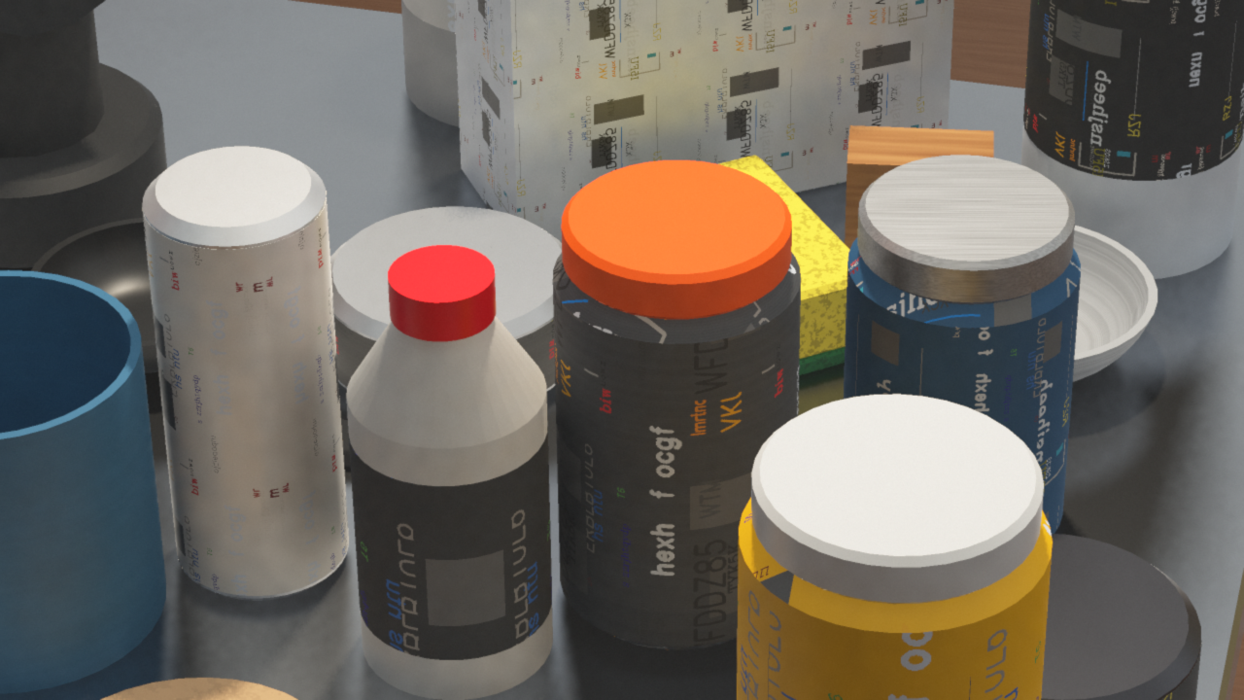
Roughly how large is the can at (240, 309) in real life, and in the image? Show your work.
Actual span ≈ 14.0 cm
Edge pixels: (230, 146), (260, 599)
Span in pixels = √((260 - 230)² + (599 - 146)²) = 454 px
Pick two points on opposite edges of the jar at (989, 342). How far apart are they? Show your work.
Actual span ≈ 6.8 cm
Edge pixels: (846, 332), (1074, 349)
Span in pixels = √((1074 - 846)² + (349 - 332)²) = 229 px
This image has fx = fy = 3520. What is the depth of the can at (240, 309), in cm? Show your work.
Depth = focal length × actual span / span in pixels = 3520 × 14.0 / 454 = 108.5 cm
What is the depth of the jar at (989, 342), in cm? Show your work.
Depth = focal length × actual span / span in pixels = 3520 × 6.8 / 229 = 104.5 cm
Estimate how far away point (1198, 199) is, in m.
1.21
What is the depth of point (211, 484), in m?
1.05
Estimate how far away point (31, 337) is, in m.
1.07
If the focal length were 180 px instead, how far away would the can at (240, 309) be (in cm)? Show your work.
Depth = focal length × actual span / span in pixels = 180 × 14.0 / 454 = 5.6 cm
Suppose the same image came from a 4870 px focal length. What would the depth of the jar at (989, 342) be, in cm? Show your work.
Depth = focal length × actual span / span in pixels = 4870 × 6.8 / 229 = 144.6 cm
